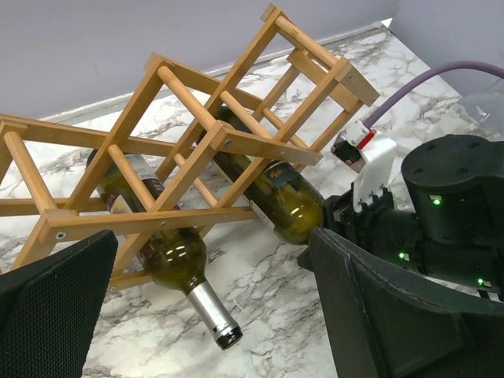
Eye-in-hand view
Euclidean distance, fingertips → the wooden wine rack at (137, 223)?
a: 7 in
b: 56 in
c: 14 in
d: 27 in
a

